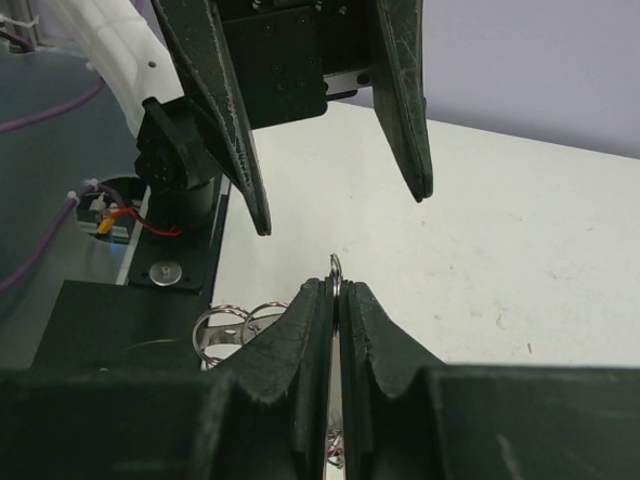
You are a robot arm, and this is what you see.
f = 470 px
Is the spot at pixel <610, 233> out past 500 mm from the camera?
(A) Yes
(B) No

A

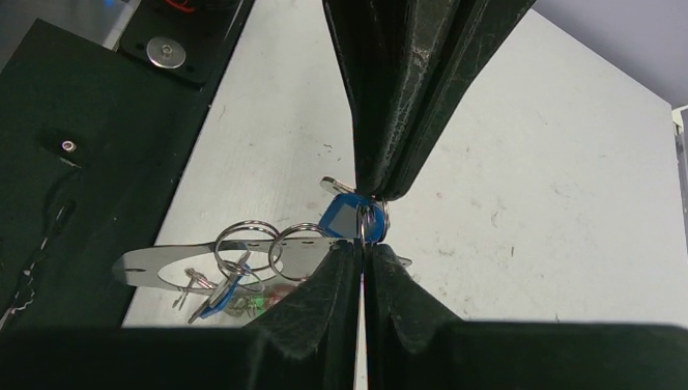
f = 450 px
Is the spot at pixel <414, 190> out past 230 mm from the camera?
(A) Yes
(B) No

A

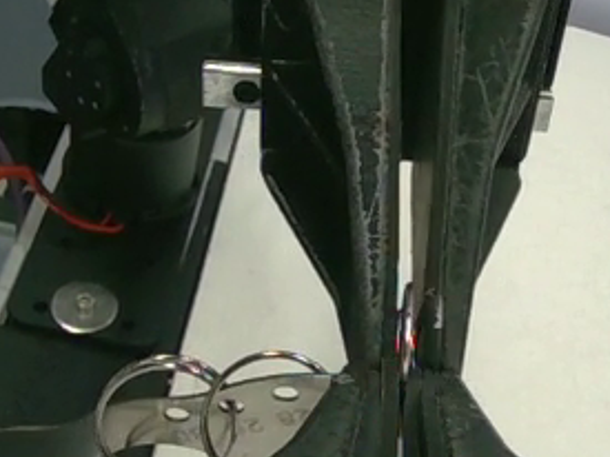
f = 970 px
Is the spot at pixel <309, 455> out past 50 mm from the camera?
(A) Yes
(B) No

A

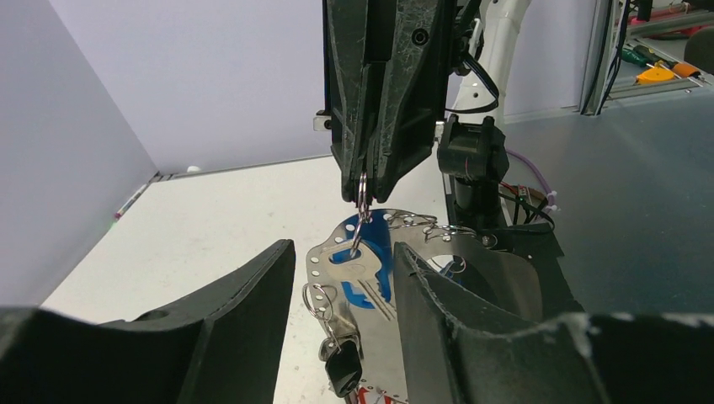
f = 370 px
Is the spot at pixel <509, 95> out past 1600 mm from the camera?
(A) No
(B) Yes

A

